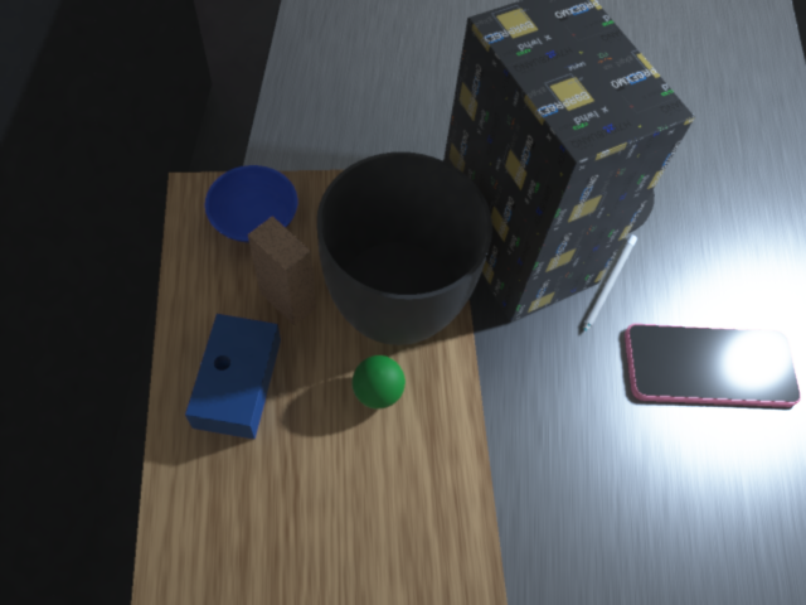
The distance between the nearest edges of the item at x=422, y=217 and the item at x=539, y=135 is 0.009 m.
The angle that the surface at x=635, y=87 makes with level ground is 0°.
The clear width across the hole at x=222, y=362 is 0.013 m.
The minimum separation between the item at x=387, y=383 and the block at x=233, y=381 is 0.068 m.
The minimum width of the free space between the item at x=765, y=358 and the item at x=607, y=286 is 0.027 m.
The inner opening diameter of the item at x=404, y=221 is 0.127 m.
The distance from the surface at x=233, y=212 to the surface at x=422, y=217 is 0.175 m.
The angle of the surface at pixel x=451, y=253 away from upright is 15°.
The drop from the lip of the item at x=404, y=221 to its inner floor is 0.108 m.
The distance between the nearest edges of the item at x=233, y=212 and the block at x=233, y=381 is 0.078 m.
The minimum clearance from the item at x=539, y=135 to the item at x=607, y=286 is 0.004 m.
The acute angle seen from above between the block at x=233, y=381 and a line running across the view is 81°.
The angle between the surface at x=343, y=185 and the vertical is 1°.
